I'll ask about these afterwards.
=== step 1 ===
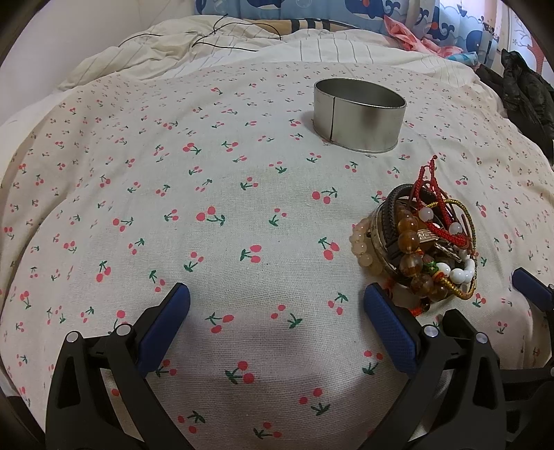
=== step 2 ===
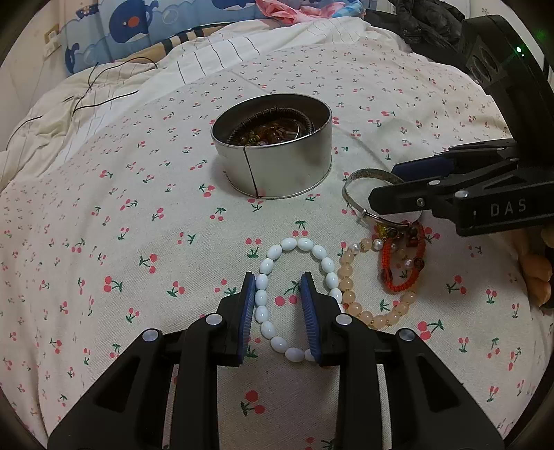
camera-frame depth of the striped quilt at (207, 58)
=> Approximately 42 cm
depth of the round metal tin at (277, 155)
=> Approximately 13 cm
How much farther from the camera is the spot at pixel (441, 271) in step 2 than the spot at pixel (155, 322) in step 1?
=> 4 cm
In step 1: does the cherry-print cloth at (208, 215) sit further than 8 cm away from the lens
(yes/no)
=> Yes
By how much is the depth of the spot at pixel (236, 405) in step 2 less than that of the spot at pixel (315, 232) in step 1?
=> 5 cm
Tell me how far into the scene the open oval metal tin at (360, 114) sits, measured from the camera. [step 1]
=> Approximately 16 cm
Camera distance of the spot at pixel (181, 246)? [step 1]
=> Approximately 12 cm
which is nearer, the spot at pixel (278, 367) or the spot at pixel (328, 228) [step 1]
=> The spot at pixel (278, 367)
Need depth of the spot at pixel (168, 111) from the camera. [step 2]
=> Approximately 28 cm
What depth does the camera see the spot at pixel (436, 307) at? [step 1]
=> Approximately 9 cm
